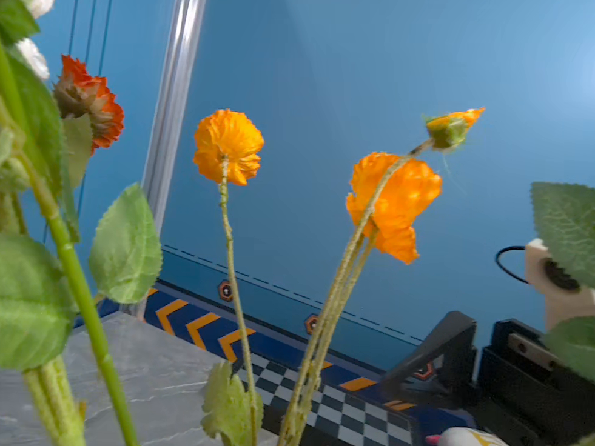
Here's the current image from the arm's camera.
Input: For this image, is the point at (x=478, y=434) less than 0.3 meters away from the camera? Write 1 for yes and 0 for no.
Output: 0
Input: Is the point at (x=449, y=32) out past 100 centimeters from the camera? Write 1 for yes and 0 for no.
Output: 0
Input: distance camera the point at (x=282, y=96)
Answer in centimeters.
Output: approximately 81.3 centimeters
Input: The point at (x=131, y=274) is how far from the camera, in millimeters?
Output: approximately 141 millimeters
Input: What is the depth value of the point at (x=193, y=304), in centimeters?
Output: approximately 87.9 centimeters
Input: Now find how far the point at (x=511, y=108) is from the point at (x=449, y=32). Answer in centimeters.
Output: approximately 15.2 centimeters
